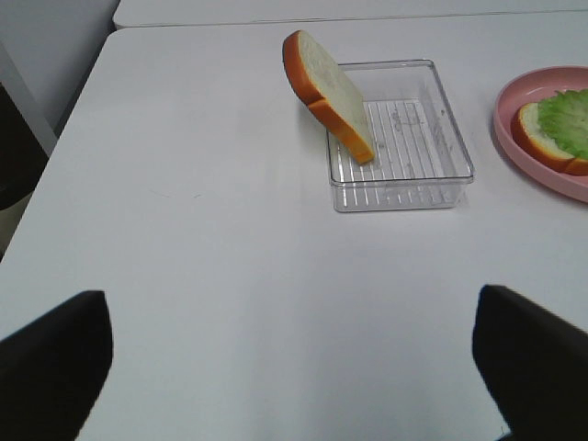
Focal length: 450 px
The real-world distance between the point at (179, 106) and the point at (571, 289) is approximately 0.466 meters.
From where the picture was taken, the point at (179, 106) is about 0.575 meters away.
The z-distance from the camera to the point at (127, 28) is 0.703 meters.
